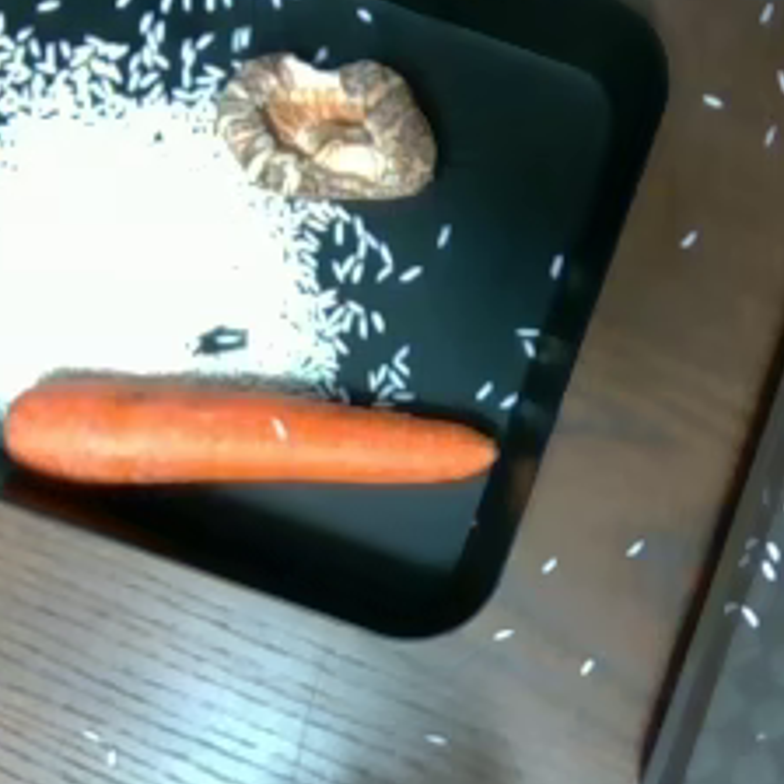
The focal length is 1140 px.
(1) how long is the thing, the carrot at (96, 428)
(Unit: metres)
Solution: Approx. 0.136 metres.
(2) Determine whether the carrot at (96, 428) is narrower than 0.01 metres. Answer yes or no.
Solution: No.
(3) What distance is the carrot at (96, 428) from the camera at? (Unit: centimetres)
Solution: Approx. 31.9 centimetres.
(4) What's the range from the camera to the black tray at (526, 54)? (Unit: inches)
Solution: Approx. 13.8 inches.
